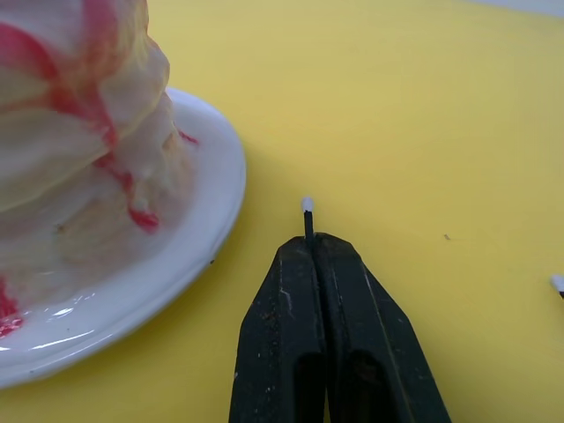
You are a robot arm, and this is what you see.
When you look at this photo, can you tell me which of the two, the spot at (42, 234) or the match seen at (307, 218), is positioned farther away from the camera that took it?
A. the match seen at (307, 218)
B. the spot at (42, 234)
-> A
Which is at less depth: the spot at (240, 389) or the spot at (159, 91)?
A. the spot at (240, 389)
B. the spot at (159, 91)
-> A
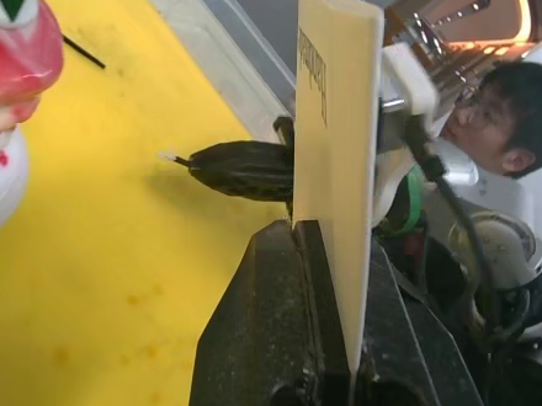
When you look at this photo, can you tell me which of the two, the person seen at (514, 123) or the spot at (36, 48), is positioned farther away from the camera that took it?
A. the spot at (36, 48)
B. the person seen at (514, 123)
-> B
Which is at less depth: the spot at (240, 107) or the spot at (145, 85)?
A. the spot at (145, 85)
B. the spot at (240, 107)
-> A
